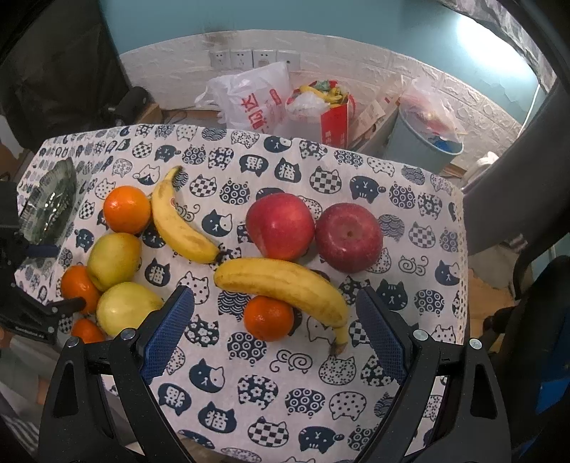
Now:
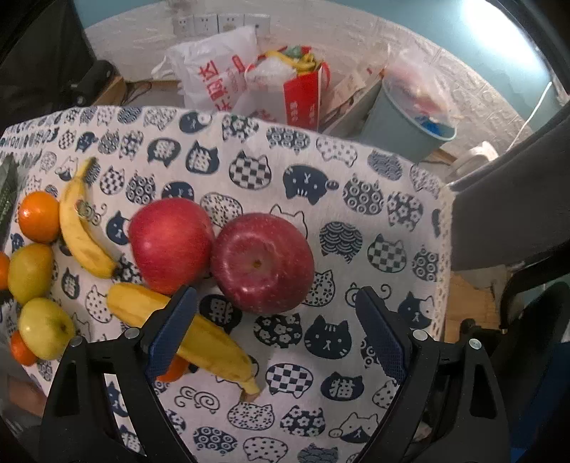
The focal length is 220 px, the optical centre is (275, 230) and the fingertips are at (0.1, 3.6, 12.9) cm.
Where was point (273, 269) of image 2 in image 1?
[362, 235]
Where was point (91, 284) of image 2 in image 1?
[185, 270]
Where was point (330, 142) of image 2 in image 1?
[376, 160]
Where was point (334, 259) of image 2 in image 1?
[387, 240]
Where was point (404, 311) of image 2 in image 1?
[439, 274]
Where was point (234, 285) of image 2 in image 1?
[337, 247]
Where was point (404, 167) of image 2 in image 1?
[426, 176]
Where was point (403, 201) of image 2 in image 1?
[428, 199]
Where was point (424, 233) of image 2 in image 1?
[445, 219]
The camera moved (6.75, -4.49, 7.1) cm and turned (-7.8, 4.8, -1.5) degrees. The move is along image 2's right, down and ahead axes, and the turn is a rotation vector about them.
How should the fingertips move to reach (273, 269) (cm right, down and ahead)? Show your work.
In image 1: (362, 235)
Lens distortion: too large to triangulate
Estimated depth ≈ 13.2 cm
Right of the camera = (x − centre x) × depth ÷ focal length = (273 − 275) × 13.2 ÷ 220 = -0.1 cm
Down from the camera = (y − centre y) × depth ÷ focal length = (269 − 230) × 13.2 ÷ 220 = 2.3 cm
Offset = (right, down, depth) − fingertips = (-0.1, 2.3, 13.2) − (0.1, 3.6, 12.9) = (-0.2, -1.3, 0.3) cm
Between the fingers? maybe
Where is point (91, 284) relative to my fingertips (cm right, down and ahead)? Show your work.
In image 1: (185, 270)
Lens distortion: too large to triangulate
Estimated depth ≈ 16.8 cm
Right of the camera ≈ -19.6 cm
Down from the camera ≈ 5.7 cm
Offset = (right, down, depth) − fingertips = (-19.6, 5.7, 16.8) − (0.1, 3.6, 12.9) = (-19.7, 2.1, 3.9) cm
Between the fingers? no
